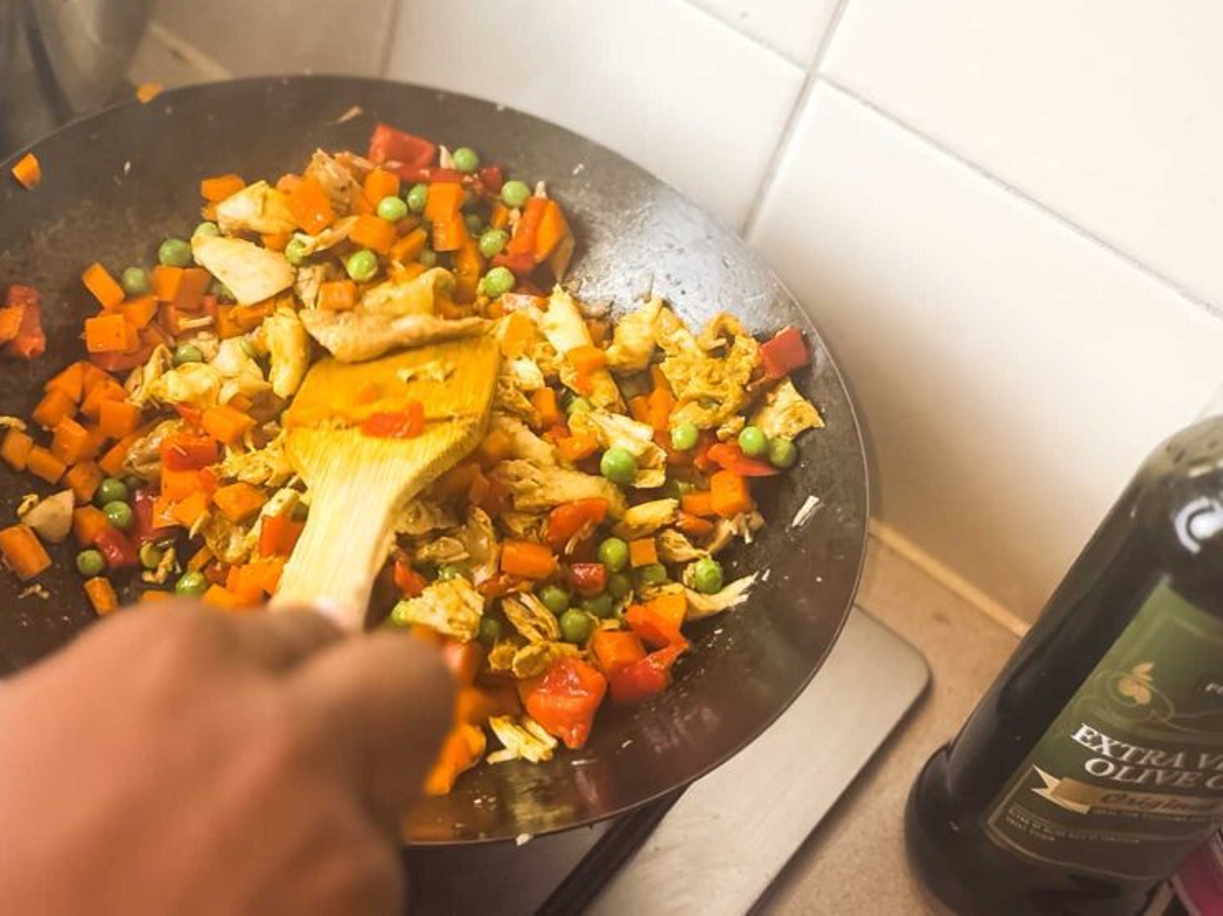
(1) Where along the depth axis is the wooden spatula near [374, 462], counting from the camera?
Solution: 69.1 cm
